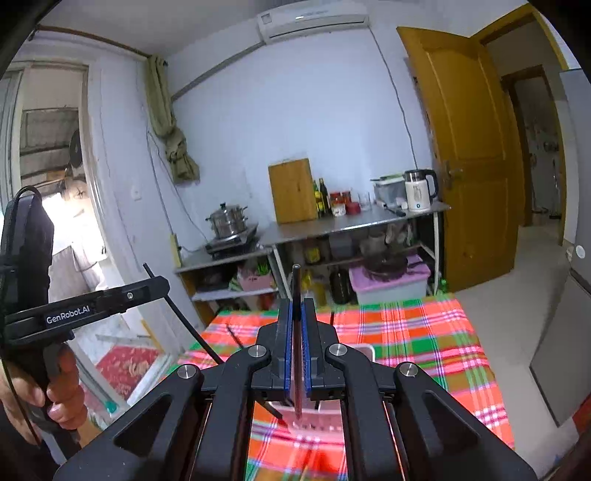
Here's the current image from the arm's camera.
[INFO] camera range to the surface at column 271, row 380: 0.068 metres.
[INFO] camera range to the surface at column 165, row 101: 1.278 metres.
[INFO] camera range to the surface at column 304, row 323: 0.098 metres.
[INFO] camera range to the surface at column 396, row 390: 0.059 metres.
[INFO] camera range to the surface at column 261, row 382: 0.067 metres.
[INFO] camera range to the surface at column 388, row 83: 1.279 metres.
